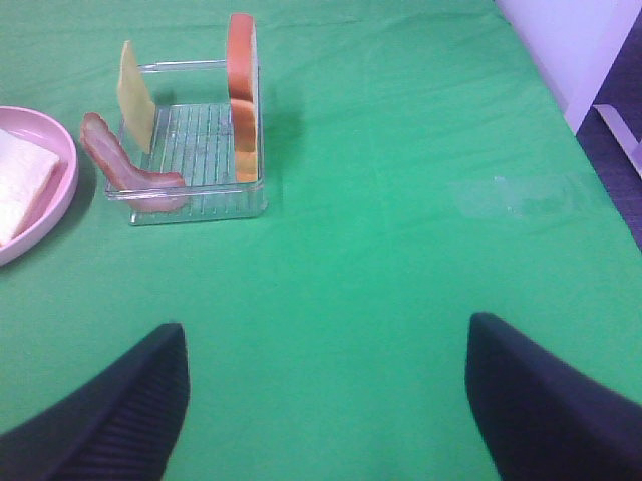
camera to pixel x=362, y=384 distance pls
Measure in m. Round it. Around 0.36 m.
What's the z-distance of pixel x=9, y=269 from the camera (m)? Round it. Around 0.43 m.
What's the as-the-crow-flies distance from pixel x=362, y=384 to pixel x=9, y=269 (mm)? Around 308 mm.
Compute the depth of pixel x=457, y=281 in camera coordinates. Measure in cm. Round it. Around 42 cm.
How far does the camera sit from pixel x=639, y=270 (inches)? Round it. Around 17 in.
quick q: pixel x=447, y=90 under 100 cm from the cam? Yep.
